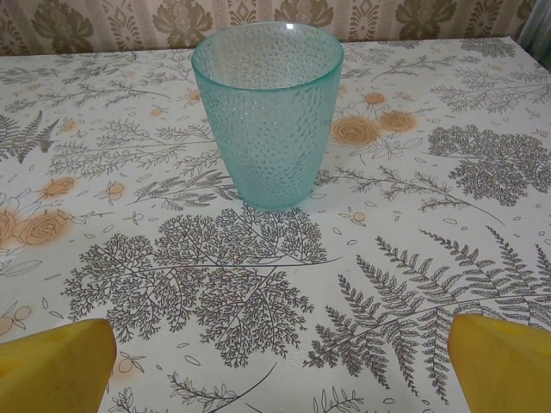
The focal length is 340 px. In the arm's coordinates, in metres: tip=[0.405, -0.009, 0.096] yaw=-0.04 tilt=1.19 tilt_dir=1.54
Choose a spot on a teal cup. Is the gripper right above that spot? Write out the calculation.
Teal cup: pixel (269, 113)
Where the gripper would land: (287, 405)
Gap right in the image ≈ -0.004 m
Gap up in the image ≈ 0.102 m
Image right, in the arm's axes = (cos(yaw), sin(yaw)) = (cos(-0.04), sin(-0.04)) = (0.999, -0.040)
Image up, in the arm's axes = (-sin(yaw), cos(yaw)) = (0.040, 0.999)
Move = gap right × image right + gap up × image up = -0.004 × (0.999, -0.040) + 0.102 × (0.040, 0.999) = (0.000, 0.102) m
New position = tip + move = (0.405, -0.009) + (0.000, 0.102) = (0.405, 0.093) m
Distance to move = √(0.000² + 0.102²) = 0.102 m
Lined up (within 0.02 m)? 0.102 ≥ 0.02, so no
